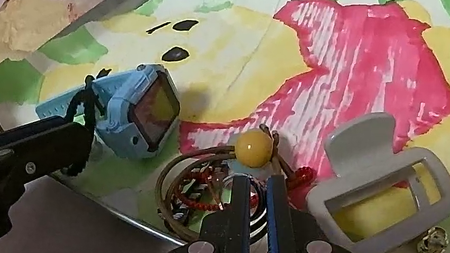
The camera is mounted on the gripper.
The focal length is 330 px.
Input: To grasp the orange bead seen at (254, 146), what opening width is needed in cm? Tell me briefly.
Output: The estimated width of the orange bead seen at (254, 146) is 1.7 cm.
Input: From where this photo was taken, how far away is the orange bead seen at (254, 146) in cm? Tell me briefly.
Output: The orange bead seen at (254, 146) has a depth from the camera of 14.6 cm.
